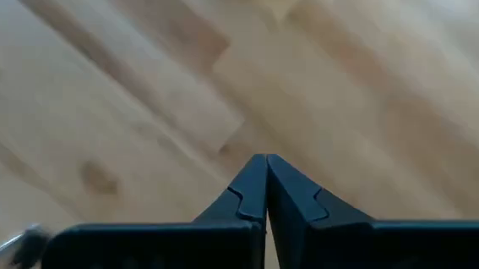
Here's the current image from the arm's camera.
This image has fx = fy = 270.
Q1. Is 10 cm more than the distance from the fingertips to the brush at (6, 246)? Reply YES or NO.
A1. NO

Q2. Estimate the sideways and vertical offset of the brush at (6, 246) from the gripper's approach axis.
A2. 18.1 cm to the left, then 9.8 cm down

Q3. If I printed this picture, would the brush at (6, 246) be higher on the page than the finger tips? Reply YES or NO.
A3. NO

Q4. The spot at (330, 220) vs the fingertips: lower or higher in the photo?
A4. lower

